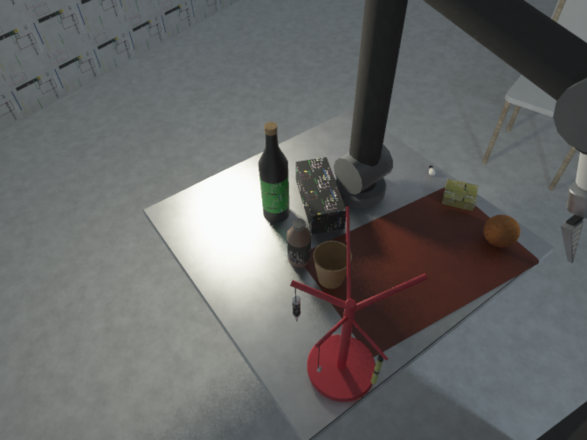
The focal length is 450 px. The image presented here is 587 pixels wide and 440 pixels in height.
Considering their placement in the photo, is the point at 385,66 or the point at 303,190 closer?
the point at 385,66

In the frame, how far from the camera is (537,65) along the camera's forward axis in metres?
0.705

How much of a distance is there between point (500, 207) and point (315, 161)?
5.327ft

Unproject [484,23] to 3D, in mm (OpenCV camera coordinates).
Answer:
(304, -315, 738)

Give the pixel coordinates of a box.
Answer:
(320, 195)

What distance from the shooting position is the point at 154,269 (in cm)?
227.9

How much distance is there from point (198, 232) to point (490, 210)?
31.60 inches

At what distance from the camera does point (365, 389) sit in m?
0.932

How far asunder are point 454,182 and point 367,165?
0.934 ft

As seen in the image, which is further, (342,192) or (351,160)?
(342,192)

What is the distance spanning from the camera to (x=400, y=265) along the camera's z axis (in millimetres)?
1150

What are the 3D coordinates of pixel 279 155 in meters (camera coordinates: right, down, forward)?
(-0.035, -0.156, 1.099)

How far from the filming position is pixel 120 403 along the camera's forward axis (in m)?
1.837

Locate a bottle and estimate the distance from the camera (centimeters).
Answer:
(299, 244), 107.8 centimeters

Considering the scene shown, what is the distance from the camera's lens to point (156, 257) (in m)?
2.330

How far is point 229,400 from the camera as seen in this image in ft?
6.053

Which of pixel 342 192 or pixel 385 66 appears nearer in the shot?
pixel 385 66

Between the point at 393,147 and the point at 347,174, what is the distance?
0.998ft

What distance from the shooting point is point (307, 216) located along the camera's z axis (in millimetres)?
1256
